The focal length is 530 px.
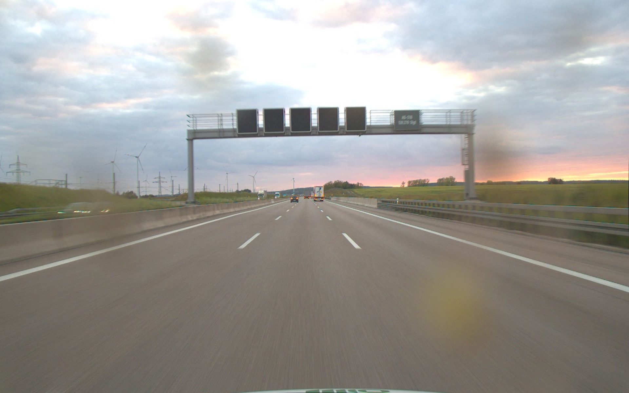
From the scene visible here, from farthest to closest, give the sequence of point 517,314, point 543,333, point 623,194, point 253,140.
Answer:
point 253,140, point 623,194, point 517,314, point 543,333

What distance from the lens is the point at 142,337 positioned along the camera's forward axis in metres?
6.06

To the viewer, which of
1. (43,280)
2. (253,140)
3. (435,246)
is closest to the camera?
(43,280)

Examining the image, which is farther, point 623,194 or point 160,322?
point 623,194

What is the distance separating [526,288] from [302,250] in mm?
8170

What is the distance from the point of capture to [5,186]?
194ft

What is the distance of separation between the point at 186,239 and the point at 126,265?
7626 millimetres

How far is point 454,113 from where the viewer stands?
3675 cm

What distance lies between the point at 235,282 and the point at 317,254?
208 inches

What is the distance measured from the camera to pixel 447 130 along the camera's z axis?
36.8 m

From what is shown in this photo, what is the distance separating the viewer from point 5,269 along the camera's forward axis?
11725mm

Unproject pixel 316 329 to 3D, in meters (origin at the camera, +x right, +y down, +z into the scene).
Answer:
(-0.03, 1.59, 6.46)

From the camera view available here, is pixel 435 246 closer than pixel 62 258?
No

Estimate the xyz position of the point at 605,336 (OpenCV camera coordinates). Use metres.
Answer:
(3.30, 1.58, 6.11)

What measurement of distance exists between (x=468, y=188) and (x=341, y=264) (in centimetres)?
2652

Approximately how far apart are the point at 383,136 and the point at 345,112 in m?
3.20

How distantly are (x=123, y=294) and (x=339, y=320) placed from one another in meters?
3.96

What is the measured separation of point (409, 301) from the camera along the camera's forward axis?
26.9 feet

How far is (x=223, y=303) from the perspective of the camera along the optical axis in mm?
8054

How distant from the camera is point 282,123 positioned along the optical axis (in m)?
36.1

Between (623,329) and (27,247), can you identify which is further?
(27,247)

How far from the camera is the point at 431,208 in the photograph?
44.4 metres

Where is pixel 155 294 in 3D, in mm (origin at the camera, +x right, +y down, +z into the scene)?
(-2729, 1610, 8816)
